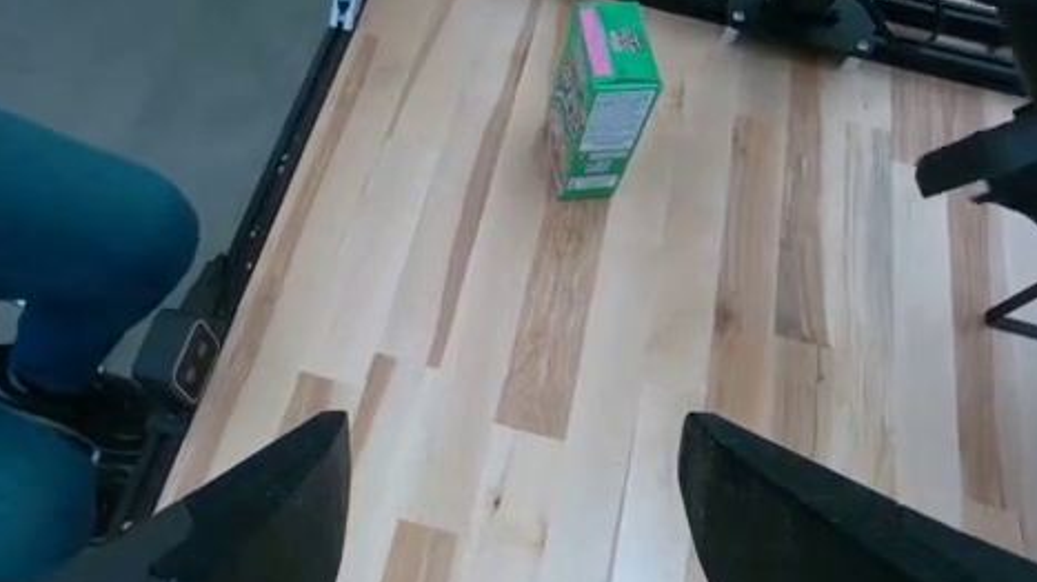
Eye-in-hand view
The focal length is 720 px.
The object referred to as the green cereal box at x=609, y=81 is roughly 13.8 centimetres long.
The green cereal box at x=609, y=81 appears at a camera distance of 43.7 centimetres.
